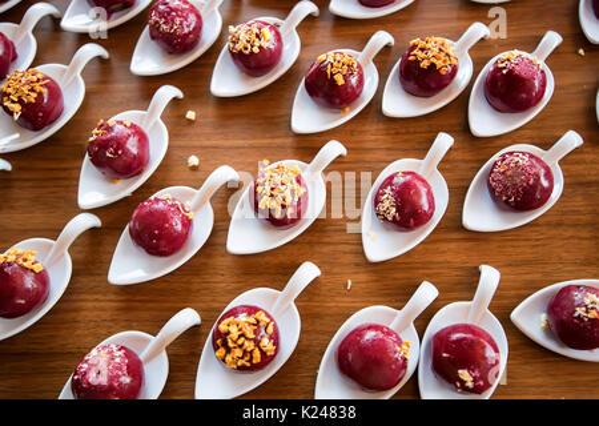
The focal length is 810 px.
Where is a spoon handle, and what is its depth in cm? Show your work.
Pixel: (483, 293)
Edges: (473, 322), (491, 266)
Size in pixels = sqrt((491 - 473)^2 + (322 - 266)^2) = 59 px
True size ≈ 3.4 cm
Distance = focal length * true size / size in pixels = 810 * 3.4 / 59 = 46.7 cm
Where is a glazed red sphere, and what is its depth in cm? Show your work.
Pixel: (373, 357)
Edges: (340, 344), (406, 368)
Size in pixels = sqrt((406 - 340)^2 + (368 - 344)^2) = 70 px
True size ≈ 4.0 cm
Distance = focal length * true size / size in pixels = 810 * 4.0 / 70 = 46.3 cm
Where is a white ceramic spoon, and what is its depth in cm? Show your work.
Pixel: (149, 352)
Edges: (59, 398), (199, 317)
Size in pixels = sqrt((199 - 59)^2 + (398 - 317)^2) = 162 px
True size ≈ 9.5 cm
Distance = focal length * true size / size in pixels = 810 * 9.5 / 162 = 47.5 cm
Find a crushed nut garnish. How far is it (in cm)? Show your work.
Pixel: (434, 53)
Edges: (410, 44), (457, 60)
Size in pixels = sqrt((457 - 410)^2 + (60 - 44)^2) = 50 px
True size ≈ 3.1 cm
Distance = focal length * true size / size in pixels = 810 * 3.1 / 50 = 50.2 cm
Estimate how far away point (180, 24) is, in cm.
52.3
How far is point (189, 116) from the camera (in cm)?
52.9
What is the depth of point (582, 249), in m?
0.49
